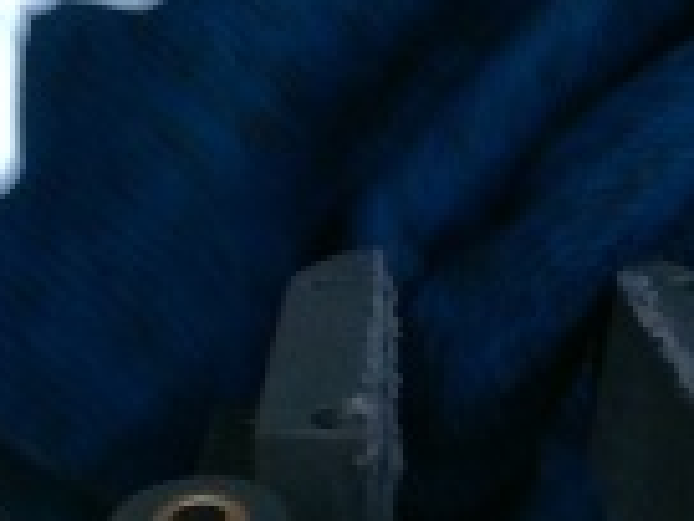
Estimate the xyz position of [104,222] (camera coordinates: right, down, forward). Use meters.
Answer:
(-0.029, -0.005, 0.136)

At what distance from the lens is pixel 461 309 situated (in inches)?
4.33

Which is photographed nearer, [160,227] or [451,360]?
[451,360]

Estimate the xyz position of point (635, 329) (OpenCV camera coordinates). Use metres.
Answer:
(0.025, 0.006, 0.094)

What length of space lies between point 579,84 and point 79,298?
70mm

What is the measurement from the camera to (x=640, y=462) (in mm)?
90

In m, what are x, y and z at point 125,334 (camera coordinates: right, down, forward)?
(-0.023, 0.008, 0.117)

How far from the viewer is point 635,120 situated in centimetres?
11.8

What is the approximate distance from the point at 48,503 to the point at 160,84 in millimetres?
53

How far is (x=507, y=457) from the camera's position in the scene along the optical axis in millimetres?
120

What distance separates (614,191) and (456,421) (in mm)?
28

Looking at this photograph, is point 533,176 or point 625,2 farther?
point 625,2

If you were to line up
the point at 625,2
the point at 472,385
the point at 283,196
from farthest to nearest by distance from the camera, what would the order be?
1. the point at 625,2
2. the point at 283,196
3. the point at 472,385

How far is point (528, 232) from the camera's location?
0.112m

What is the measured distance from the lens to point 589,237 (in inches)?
4.26

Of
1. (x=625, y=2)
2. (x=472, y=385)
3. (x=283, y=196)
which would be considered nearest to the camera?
(x=472, y=385)

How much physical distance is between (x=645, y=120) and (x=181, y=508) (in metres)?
0.069

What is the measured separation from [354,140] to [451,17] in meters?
0.023

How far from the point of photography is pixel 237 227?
0.127 m

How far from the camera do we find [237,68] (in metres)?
0.141

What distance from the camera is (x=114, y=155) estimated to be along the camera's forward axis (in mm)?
139

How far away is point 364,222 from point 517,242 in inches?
0.70

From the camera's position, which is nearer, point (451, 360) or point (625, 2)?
point (451, 360)
